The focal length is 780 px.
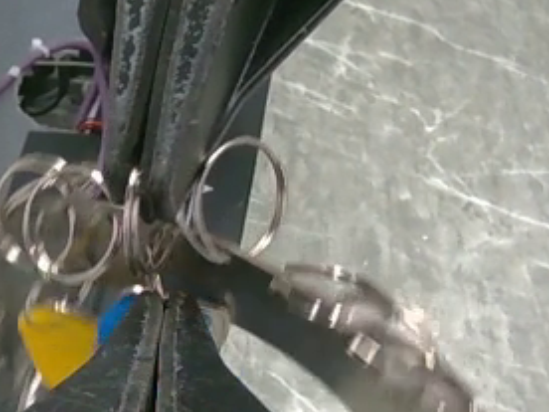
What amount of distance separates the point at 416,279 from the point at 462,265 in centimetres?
3.2

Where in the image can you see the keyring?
[400,359]

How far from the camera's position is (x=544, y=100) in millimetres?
597

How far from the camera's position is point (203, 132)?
5.15 inches

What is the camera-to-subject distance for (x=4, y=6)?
63.7 cm

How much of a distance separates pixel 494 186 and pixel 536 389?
145 mm

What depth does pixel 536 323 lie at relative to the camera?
49.0 centimetres

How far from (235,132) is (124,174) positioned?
0.450 m

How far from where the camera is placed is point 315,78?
0.604 metres

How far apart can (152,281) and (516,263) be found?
0.415 meters

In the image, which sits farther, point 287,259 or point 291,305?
point 287,259

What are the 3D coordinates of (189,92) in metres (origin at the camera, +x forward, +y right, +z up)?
(0.120, -0.013, 0.017)

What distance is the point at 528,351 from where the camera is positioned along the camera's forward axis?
479 millimetres

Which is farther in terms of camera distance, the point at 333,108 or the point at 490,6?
the point at 490,6

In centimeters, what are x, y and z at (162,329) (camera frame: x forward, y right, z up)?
(12.1, -1.8, -1.9)

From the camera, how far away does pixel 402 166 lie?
556 mm

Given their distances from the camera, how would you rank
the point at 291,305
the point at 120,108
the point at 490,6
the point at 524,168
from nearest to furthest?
the point at 120,108 → the point at 291,305 → the point at 524,168 → the point at 490,6

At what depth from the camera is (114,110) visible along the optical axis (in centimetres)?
12.3
